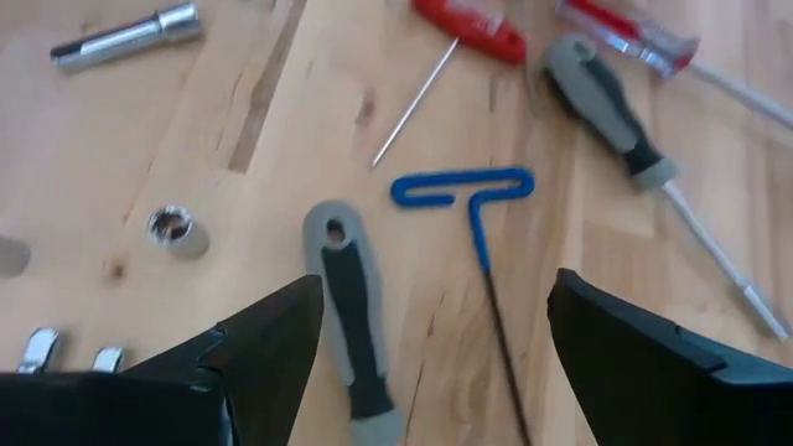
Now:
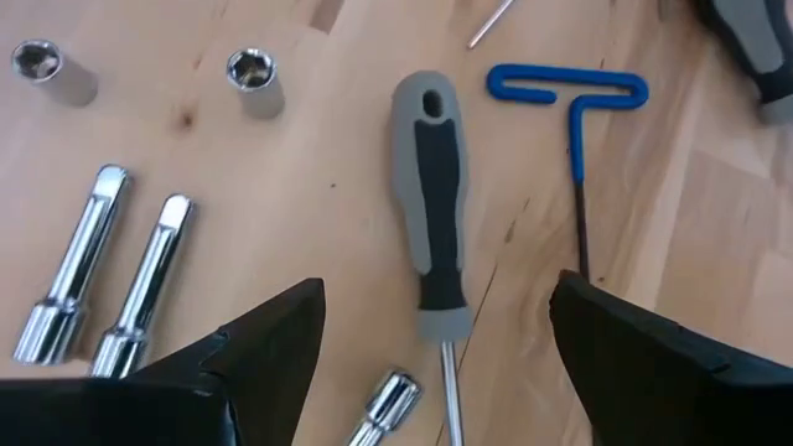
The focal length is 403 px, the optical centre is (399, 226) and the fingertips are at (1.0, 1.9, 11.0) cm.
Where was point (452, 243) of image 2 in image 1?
[370, 353]
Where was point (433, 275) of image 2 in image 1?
[358, 385]
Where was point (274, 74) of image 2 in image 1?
[191, 225]
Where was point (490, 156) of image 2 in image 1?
[403, 260]
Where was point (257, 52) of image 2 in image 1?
[173, 209]
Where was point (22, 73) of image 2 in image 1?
out of view
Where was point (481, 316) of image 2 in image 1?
[415, 411]
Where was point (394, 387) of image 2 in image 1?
out of view
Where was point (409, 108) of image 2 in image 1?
[316, 237]
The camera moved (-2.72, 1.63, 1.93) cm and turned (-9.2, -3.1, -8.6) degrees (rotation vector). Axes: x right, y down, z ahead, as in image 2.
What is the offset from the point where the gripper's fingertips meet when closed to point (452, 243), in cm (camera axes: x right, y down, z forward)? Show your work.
Same point in image 1: (370, 353)
Lens distortion: small
Corrected for the turn = (370, 353) rotated by (9.2, 3.1, 8.6) degrees = (379, 281)
Disparity in x = 379 - 452 = -73 px
Pixels from centre = 379 - 399 = -20 px
Depth = (focal length × move right - pixels from centre × move ahead) / disparity = (403 × (-2.72) - (-20) × 1.93) / (-73) = (-1096.16 - (-38.6)) / (-73) = -1057.56 / (-73) = 14.5 cm
Right of the camera = (x - centre x) × depth / focal length = (452 - 399) × 14.5 / 403 = 1.9 cm
Down from the camera = (y - centre y) × depth / focal length = (243 - 226) × 14.5 / 403 = 0.6 cm
Offset = (right, down, depth) - fingertips = (1.9, 0.6, 14.5) - (1.0, 1.9, 11.0) = (0.9, -1.3, 3.5) cm
If I closed now, would that point be between the fingertips? no
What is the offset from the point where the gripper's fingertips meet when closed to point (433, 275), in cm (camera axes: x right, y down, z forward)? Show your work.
Same point in image 1: (358, 385)
Lens distortion: small
Corrected for the turn = (358, 385) rotated by (9.2, 3.1, 8.6) degrees = (364, 308)
Disparity in x = 364 - 433 = -69 px
Pixels from centre = 364 - 399 = -35 px
Depth = (focal length × move right - pixels from centre × move ahead) / disparity = (403 × (-2.72) - (-35) × 1.93) / (-69) = (-1096.16 - (-67.55)) / (-69) = -1028.61 / (-69) = 14.9 cm
Right of the camera = (x - centre x) × depth / focal length = (433 - 399) × 14.9 / 403 = 1.3 cm
Down from the camera = (y - centre y) × depth / focal length = (275 - 226) × 14.9 / 403 = 1.8 cm
Offset = (right, down, depth) - fingertips = (1.3, 1.8, 14.9) - (1.0, 1.9, 11.0) = (0.3, -0.1, 3.9) cm
If I closed now, would that point be between the fingertips? no
